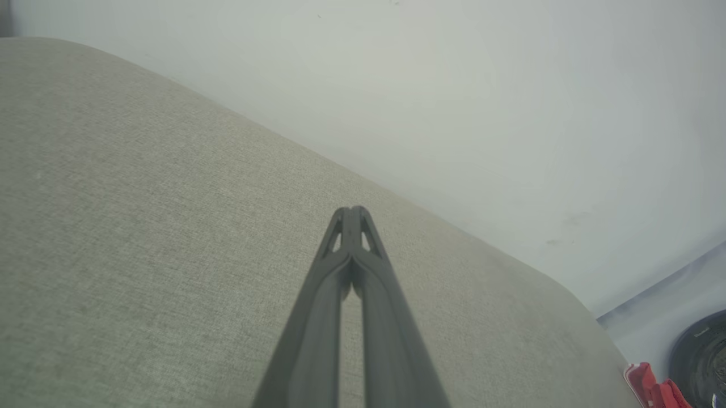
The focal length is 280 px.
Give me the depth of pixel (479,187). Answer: 0.704 m
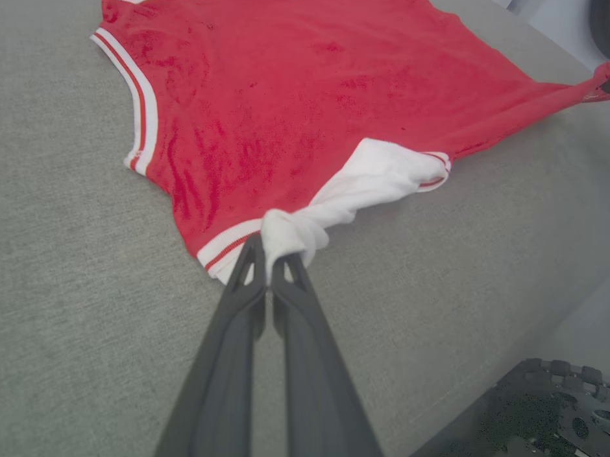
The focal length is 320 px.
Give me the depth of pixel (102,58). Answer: 0.241 m
